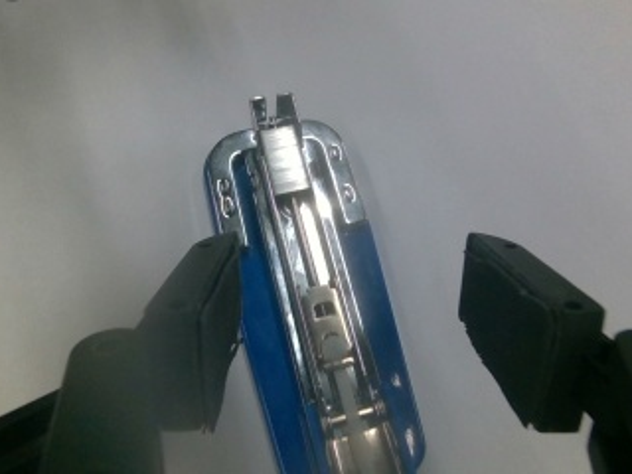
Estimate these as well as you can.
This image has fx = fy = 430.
How much is the distance from point <277, 166> to the stapler located at <315, 326>? Use inches.
=> 2.1 inches.
What depth does the camera see the stapler located at <315, 326> at? Use inches.
=> 5.1 inches.
Which is the far one, point <216, 285> or point <74, 293>?
=> Point <74, 293>.
How much is the distance from point <216, 285> to point <74, 293>? Use inches.
=> 4.2 inches.
Which one is farther, camera-wise: point <190, 119> or point <241, 388>?
=> Point <190, 119>.
Relative to the camera, is point <277, 166> farther off than point <180, 212>? Reply YES or NO.
=> NO.
Looking at this photo, what's the depth of point <64, 168>? Use inches.
=> 6.8 inches.
Can you estimate how far point <190, 119> is from point <64, 168>? Use inches.
=> 2.1 inches.
